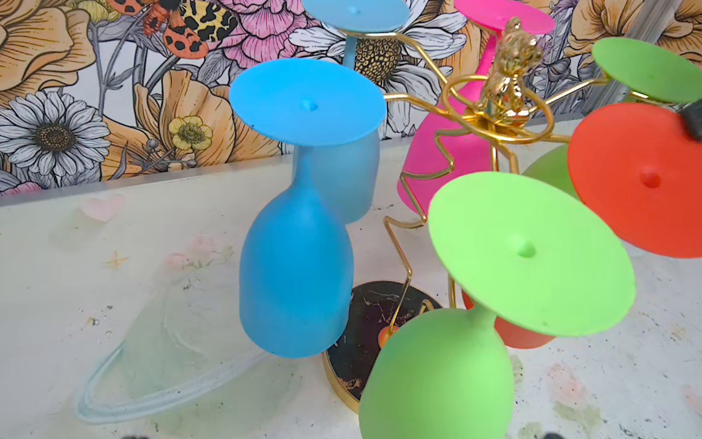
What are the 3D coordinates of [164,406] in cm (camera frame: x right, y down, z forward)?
(-17.9, 16.8, 38.3)

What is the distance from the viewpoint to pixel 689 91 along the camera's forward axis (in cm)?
26.1

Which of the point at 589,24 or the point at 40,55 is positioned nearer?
the point at 40,55

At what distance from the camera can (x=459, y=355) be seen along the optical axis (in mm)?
190

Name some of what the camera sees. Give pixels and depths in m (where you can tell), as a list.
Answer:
- orange-red wine glass [656,181]
- pale floral-printed bench [28,320]: 0.420 m

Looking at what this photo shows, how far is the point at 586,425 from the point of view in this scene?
1.412 ft

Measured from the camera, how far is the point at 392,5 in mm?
291

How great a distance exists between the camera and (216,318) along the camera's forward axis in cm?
45.3

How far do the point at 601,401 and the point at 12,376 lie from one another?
606 millimetres

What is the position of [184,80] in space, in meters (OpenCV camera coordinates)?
(-0.224, -0.173, 0.548)

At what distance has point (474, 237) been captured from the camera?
15.2 cm

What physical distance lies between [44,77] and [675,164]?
60.4 cm

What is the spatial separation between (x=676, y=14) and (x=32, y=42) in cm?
101.5

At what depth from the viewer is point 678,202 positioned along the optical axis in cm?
17.5

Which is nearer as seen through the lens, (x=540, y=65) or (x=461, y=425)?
(x=461, y=425)

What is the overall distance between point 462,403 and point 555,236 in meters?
0.086

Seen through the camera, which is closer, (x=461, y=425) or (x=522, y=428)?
(x=461, y=425)

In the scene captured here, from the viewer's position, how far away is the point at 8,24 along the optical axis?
17.14 inches
